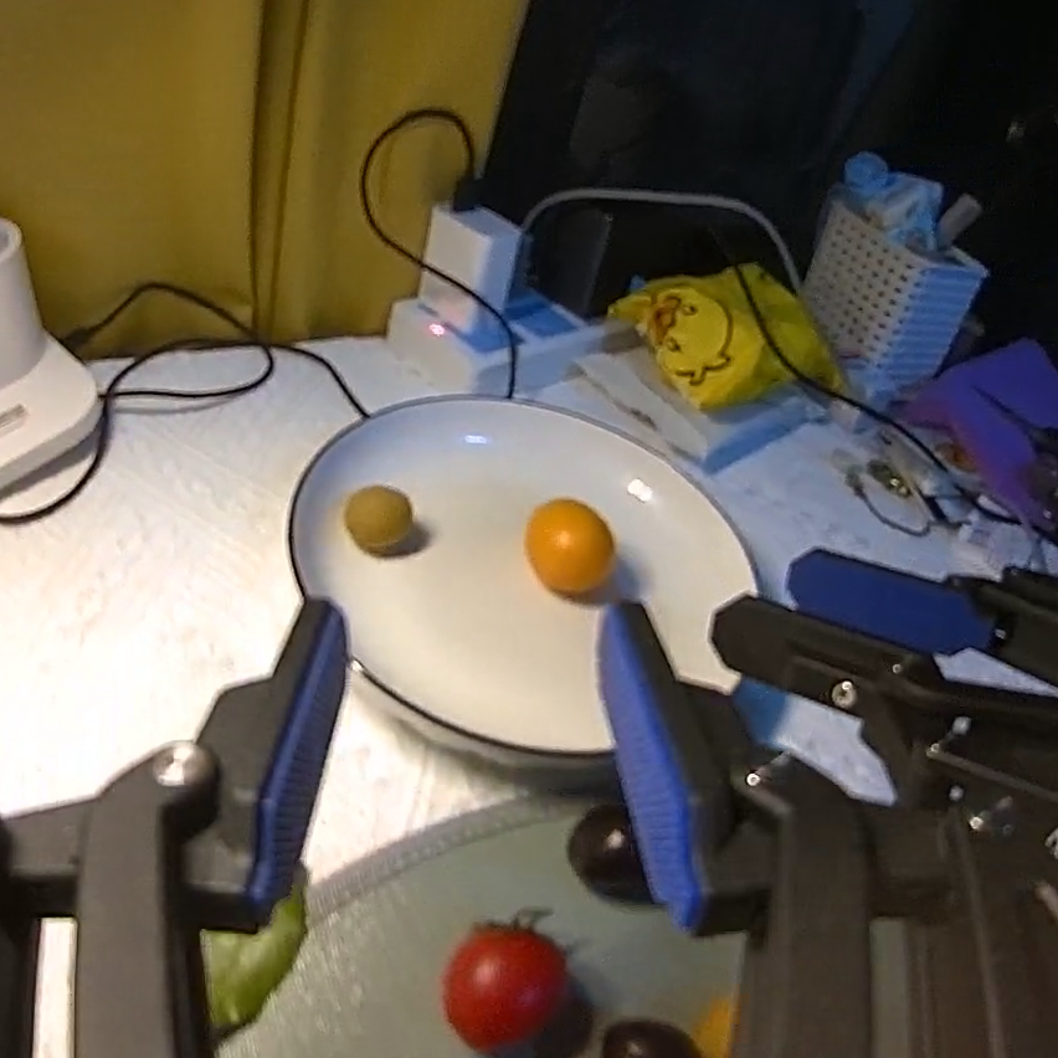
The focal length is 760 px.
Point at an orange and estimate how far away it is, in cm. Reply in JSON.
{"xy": [571, 549], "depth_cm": 27.4}
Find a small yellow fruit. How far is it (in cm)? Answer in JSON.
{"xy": [379, 514], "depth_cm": 27.5}
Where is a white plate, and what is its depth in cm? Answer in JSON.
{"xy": [488, 661], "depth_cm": 25.4}
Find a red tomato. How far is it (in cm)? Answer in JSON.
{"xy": [509, 975], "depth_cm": 14.6}
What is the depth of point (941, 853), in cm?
6.1
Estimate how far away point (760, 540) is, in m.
0.345
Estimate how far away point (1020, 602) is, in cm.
15.6
